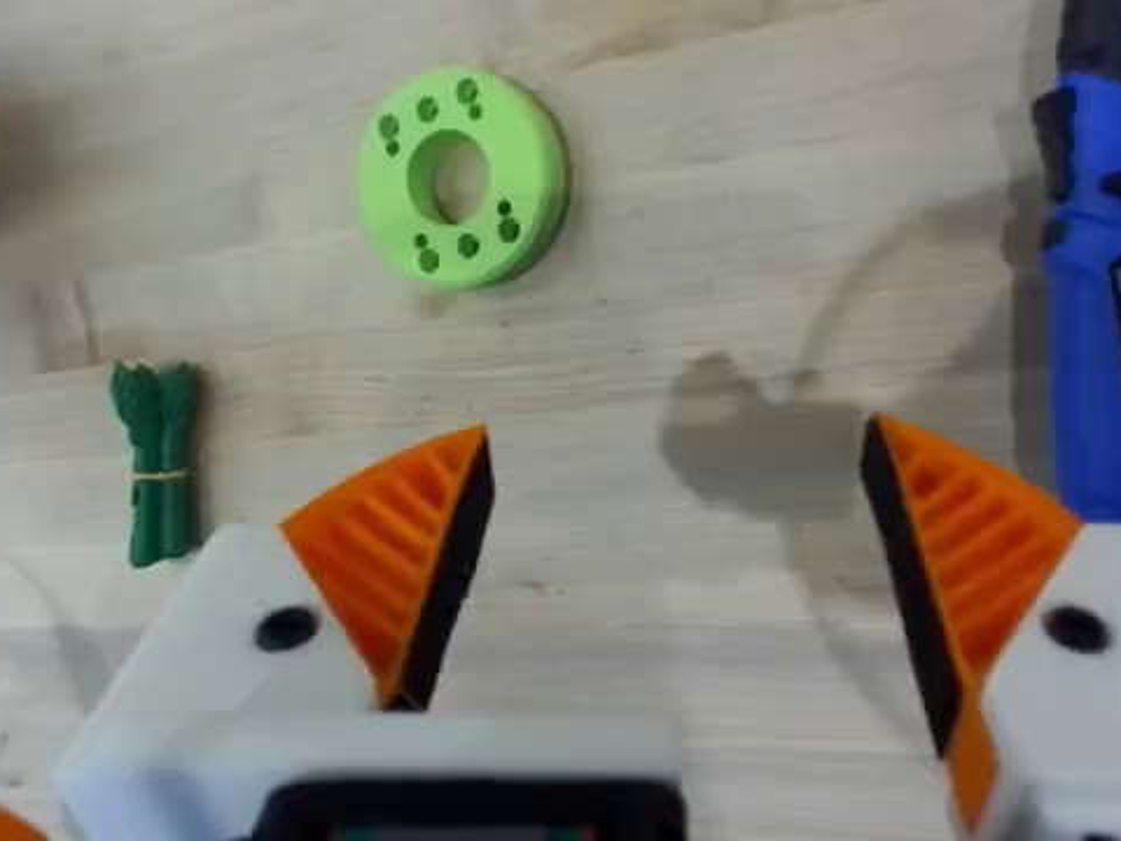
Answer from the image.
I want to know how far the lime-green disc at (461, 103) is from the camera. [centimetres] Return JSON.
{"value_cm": 34.2}
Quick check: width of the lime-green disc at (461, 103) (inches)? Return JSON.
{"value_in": 3.6}
